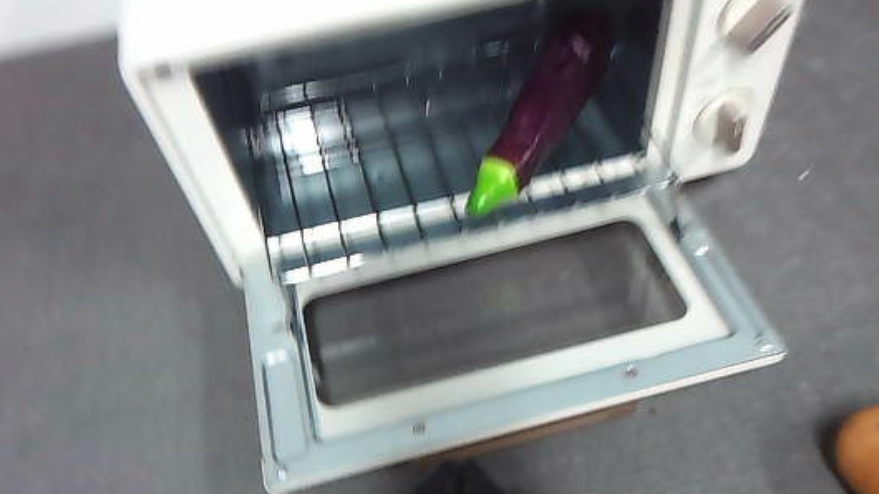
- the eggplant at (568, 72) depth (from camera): 47.1 cm
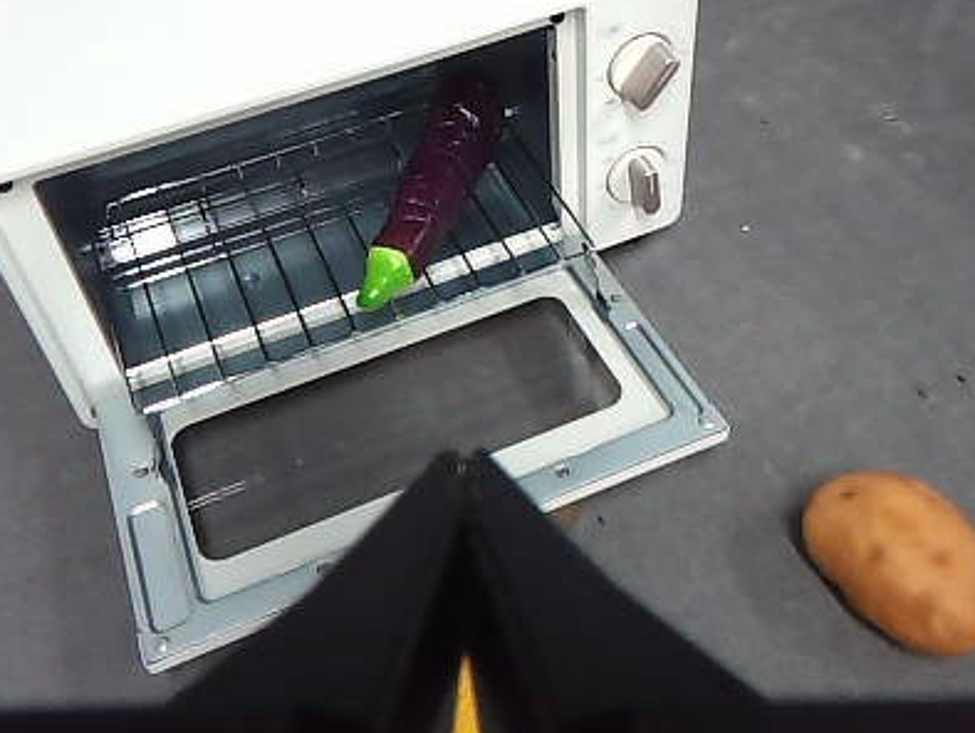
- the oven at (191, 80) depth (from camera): 51.4 cm
